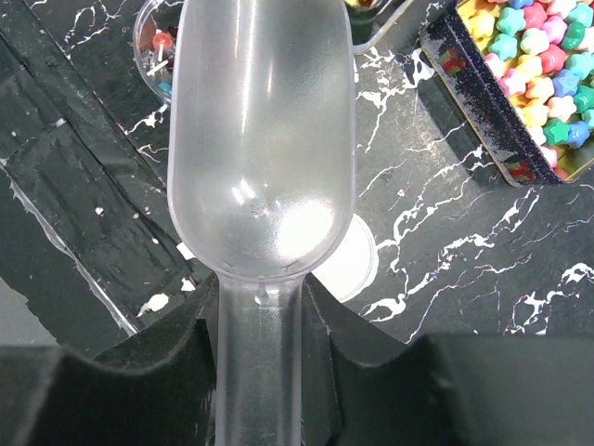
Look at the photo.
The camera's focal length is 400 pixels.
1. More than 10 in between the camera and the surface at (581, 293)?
Yes
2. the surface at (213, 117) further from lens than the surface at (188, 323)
Yes
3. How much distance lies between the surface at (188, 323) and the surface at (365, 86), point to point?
12 in
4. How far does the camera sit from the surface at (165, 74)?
12 in
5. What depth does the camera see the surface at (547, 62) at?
15 in
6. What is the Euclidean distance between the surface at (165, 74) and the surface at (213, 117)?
9 in
